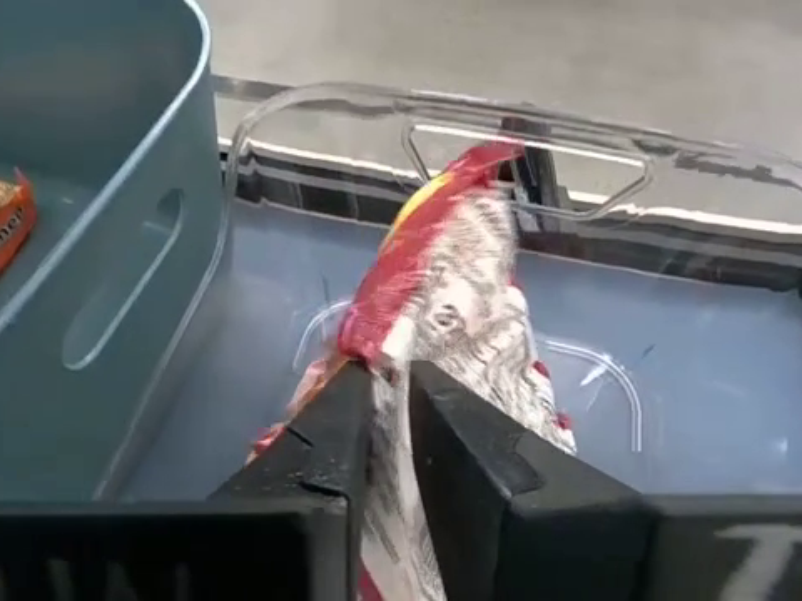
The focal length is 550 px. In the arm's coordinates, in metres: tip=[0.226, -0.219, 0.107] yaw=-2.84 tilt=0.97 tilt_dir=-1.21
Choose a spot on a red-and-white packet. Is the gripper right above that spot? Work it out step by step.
Red-and-white packet: at (460, 286)
Going straight down, the gripper lands at: (404, 518)
Offset right in the picture ≈ 0.015 m
Offset up in the picture ≈ 0.027 m
Picture right, in the arm's axes = (cos(yaw), sin(yaw)) = (cos(-2.84), sin(-2.84)) = (-0.955, -0.297)
Picture up, in the arm's axes = (-sin(yaw), cos(yaw)) = (0.297, -0.955)
Move = offset right × picture right + offset up × picture up = 0.015 × (-0.955, -0.297) + 0.027 × (0.297, -0.955) = (-0.006, -0.030) m
Goal = tip + move = (0.226, -0.219) + (-0.006, -0.030) = (0.220, -0.249) m
Length of the move = √((-0.006)² + (-0.030)²) = 0.031 m
Lined up (within 0.02 m)? 0.031 ≥ 0.02, so no
